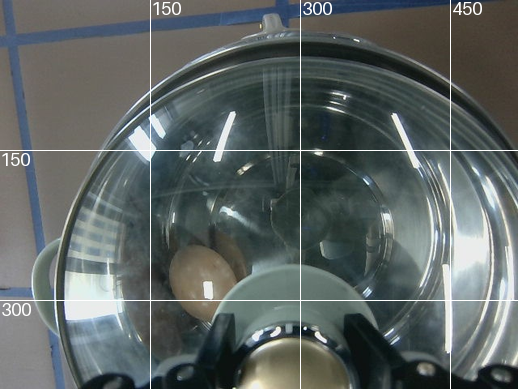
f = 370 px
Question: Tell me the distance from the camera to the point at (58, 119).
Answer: about 336 mm

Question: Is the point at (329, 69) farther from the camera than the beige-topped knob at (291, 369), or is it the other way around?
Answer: the point at (329, 69)

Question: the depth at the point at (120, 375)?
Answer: about 105 mm

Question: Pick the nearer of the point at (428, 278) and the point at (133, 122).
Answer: the point at (133, 122)

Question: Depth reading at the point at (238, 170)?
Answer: about 269 mm

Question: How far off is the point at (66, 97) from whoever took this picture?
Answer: about 331 mm

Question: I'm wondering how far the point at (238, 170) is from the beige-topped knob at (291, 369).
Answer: about 166 mm

